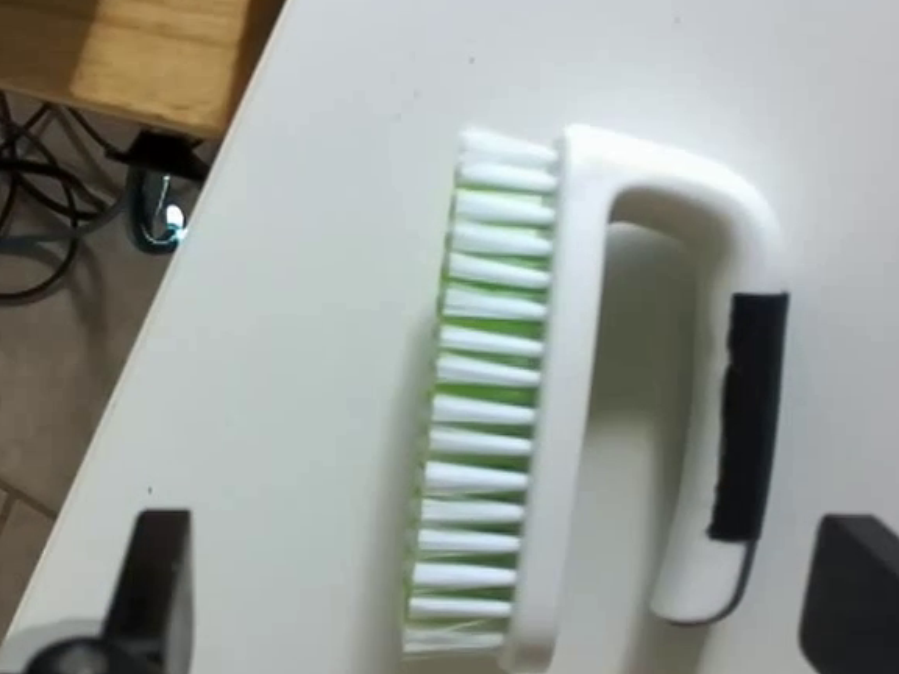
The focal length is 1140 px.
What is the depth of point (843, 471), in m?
0.229
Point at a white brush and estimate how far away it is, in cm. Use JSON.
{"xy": [539, 194], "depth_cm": 21.4}
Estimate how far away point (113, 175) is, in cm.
105.1
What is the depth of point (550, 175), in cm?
21.3
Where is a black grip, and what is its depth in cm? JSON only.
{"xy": [753, 378], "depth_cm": 21.4}
